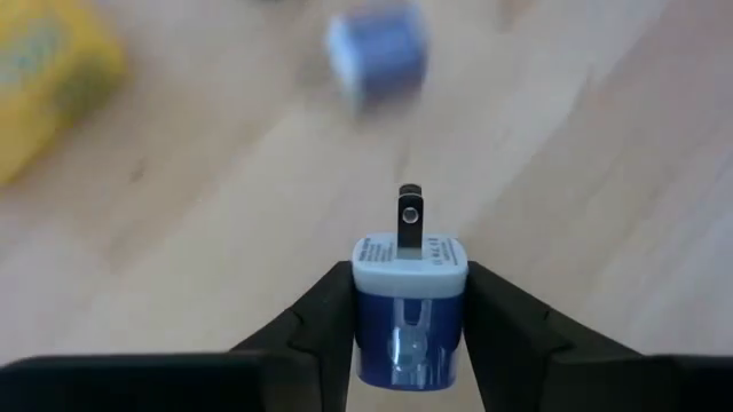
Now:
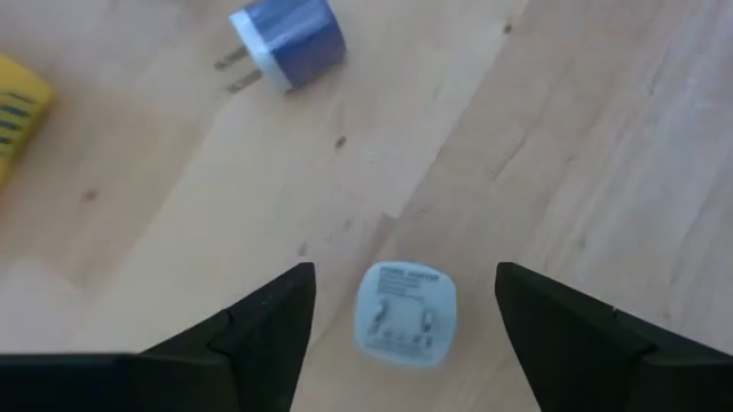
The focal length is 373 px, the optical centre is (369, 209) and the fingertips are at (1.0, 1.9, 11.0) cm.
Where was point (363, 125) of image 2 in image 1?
[426, 158]
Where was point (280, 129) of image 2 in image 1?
[344, 145]
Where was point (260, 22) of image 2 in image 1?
[357, 35]
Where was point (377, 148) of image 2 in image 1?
[435, 183]
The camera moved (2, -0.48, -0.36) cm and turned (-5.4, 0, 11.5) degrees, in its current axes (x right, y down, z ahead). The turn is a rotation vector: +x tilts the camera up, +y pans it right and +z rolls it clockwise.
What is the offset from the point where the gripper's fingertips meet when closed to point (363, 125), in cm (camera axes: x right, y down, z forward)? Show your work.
In image 1: (426, 158)
Lens distortion: small
Without the rotation = (426, 158) rotated by (5.4, 0, -11.5) degrees = (412, 111)
Parallax in x = 412 - 363 = 49 px
Pixels from centre = 412 - 369 = 43 px
Depth = (focal length × move right - pixels from centre × move ahead) / parallax = (373 × 2 - 43 × (-0.36)) / 49 = (746 - (-15.48)) / 49 = 761.48 / 49 = 15.5 cm
Right of the camera = (x - centre x) × depth / focal length = (363 - 369) × 15.5 / 373 = -0.2 cm
Down from the camera = (y - centre y) × depth / focal length = (125 - 209) × 15.5 / 373 = -3.5 cm
Offset = (right, down, depth) - fingertips = (-0.2, -3.5, 15.5) - (1.0, 1.9, 11.0) = (-1.2, -5.4, 4.5) cm
Between the fingers? no
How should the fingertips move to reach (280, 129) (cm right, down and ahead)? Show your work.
In image 1: (344, 145)
Lens distortion: small
Without the rotation = (344, 145) rotated by (5.4, 0, -11.5) degrees = (327, 115)
Parallax in x = 327 - 280 = 47 px
Pixels from centre = 327 - 369 = -42 px
Depth = (focal length × move right - pixels from centre × move ahead) / parallax = (373 × 2 - (-42) × (-0.36)) / 47 = (746 - 15.12) / 47 = 730.88 / 47 = 15.6 cm
Right of the camera = (x - centre x) × depth / focal length = (280 - 369) × 15.6 / 373 = -3.7 cm
Down from the camera = (y - centre y) × depth / focal length = (129 - 209) × 15.6 / 373 = -3.3 cm
Offset = (right, down, depth) - fingertips = (-3.7, -3.3, 15.6) - (1.0, 1.9, 11.0) = (-4.7, -5.2, 4.6) cm
Between the fingers? no
